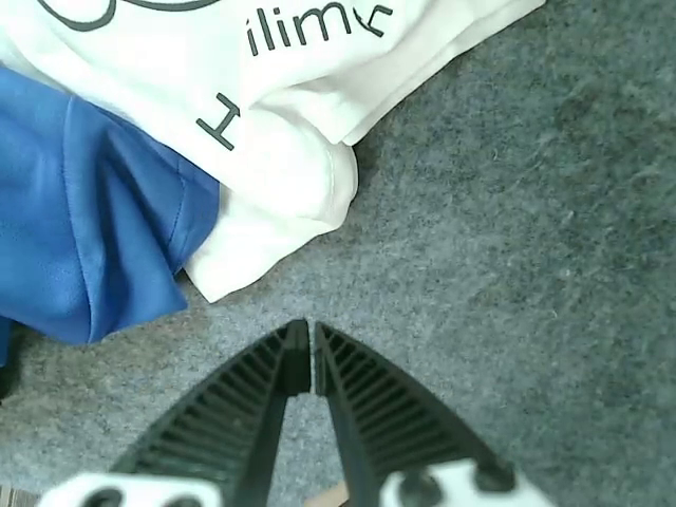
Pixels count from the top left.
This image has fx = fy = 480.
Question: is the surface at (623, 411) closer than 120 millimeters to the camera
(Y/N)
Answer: N.

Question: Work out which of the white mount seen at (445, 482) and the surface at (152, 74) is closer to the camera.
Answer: white mount seen at (445, 482)

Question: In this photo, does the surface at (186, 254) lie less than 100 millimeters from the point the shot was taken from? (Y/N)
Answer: N.

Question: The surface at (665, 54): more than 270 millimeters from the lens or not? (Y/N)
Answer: N.

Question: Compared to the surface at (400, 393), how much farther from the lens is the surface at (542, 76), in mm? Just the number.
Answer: 106

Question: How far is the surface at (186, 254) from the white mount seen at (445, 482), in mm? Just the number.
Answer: 167

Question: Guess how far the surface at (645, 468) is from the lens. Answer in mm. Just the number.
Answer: 253

